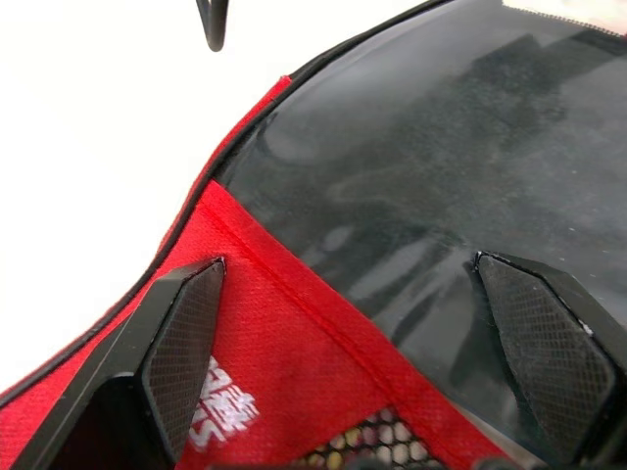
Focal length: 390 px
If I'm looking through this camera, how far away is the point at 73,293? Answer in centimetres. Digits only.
11.7
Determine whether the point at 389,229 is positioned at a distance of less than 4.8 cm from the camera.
no
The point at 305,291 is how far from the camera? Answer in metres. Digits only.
0.099
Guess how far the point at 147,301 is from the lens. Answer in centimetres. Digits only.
7.4
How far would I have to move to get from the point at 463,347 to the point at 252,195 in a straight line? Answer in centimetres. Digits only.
7.1
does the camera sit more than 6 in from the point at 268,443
no
